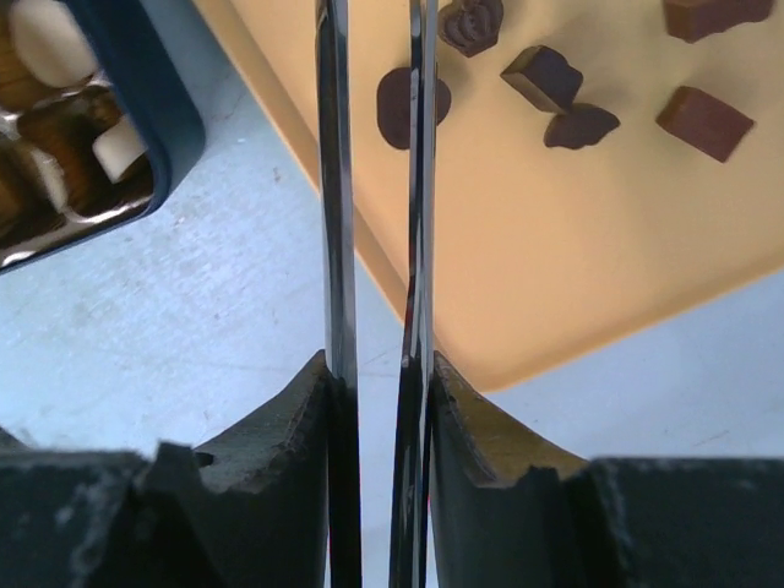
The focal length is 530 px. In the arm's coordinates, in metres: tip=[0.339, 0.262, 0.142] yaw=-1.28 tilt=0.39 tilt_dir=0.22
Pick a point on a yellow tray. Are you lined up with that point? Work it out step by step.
Yellow tray: pixel (616, 245)
Spot straight below the gripper: (372, 207)
Offset right in the picture ≈ 0.129 m
Offset up in the picture ≈ -0.025 m
Picture right, in the arm's axes = (cos(yaw), sin(yaw)) = (cos(-1.28), sin(-1.28)) = (0.287, -0.958)
Picture up, in the arm's axes = (-sin(yaw), cos(yaw)) = (0.958, 0.287)
Move = offset right × picture right + offset up × picture up = 0.129 × (0.287, -0.958) + (-0.025) × (0.958, 0.287) = (0.013, -0.131) m
New position = tip + move = (0.339, 0.262) + (0.013, -0.131) = (0.352, 0.131) m
Distance to move = √(0.013² + (-0.131)²) = 0.132 m
Lined up (within 0.02 m)? 0.132 ≥ 0.02, so no
